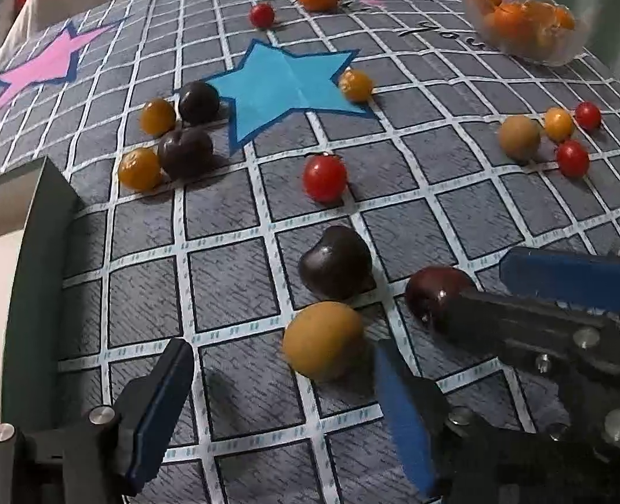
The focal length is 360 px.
which of pixel [312, 435] and pixel [129, 185] does the camera see from farther away -> pixel [129, 185]
I want the one farther from the camera, pixel [366, 377] or pixel [423, 161]. -> pixel [423, 161]
For this image, determine the depth of pixel [185, 173]. Use centimetres. -> 16.9
